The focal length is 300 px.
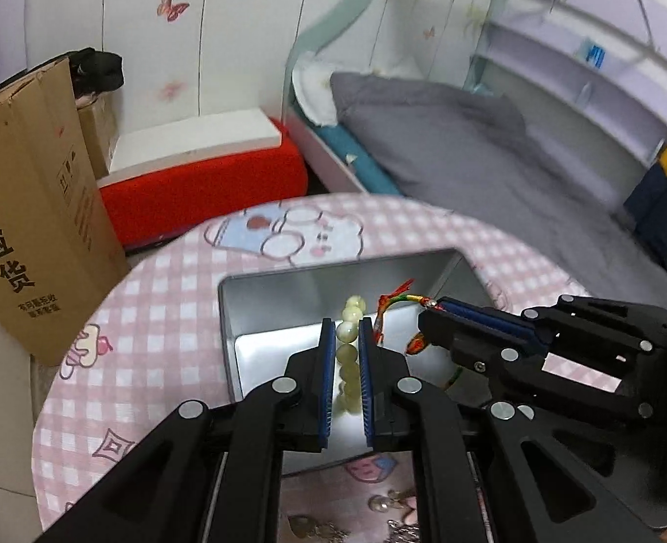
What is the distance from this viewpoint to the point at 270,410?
7.2cm

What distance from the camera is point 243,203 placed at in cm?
107.9

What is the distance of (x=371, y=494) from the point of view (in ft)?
0.451

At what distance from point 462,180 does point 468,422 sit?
82.5 centimetres

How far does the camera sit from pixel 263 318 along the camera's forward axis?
0.176m

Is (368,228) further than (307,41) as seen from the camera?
No

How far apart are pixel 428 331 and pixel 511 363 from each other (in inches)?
1.83

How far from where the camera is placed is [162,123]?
3.251ft

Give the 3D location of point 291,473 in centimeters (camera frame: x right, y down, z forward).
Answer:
(-2.5, 11.3, 14.1)

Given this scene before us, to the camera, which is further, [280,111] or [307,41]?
[280,111]

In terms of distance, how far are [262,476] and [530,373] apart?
0.290 feet

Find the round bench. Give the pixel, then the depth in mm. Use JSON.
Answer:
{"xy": [159, 341], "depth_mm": 175}

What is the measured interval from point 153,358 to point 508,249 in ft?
1.130

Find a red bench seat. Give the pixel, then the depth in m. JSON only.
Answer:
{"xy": [198, 189], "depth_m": 0.935}

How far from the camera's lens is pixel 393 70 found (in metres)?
1.239

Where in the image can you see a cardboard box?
[22, 224]

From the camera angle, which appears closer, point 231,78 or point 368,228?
point 368,228

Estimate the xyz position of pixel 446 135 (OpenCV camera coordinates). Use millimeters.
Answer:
(395, -475, 932)

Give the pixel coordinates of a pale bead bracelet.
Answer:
(348, 332)

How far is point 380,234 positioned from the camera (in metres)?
0.267

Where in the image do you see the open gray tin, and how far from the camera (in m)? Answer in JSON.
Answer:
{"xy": [266, 312], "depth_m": 0.172}

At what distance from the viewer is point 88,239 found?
0.573 metres
